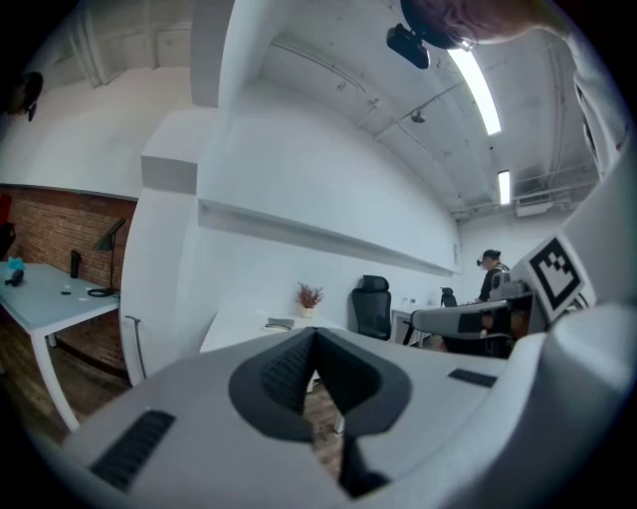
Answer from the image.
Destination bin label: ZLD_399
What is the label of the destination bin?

ZLD_399

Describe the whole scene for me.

This is a wide, fisheye view of a bright office with white walls, an exposed ceiling and long ceiling lights. There are desks, a black office chair and a small reddish plant, with a brick wall on the left. A person in a dark cap is toward the right, and dark gripper jaws fill the lower middle.

what depth is pixel (333, 279) at
Answer in meters.

1.39

Which one is farther, camera-wise: pixel (256, 280) or pixel (362, 308)?

pixel (362, 308)

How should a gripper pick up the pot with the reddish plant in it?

Grip the pot gently around its sides and keep it upright, without squeezing the plant's stems.

Seen from the camera, which is farther off, pixel (386, 168) or the point seen at (280, 323)?

pixel (386, 168)

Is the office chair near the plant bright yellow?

No, that chair is black.

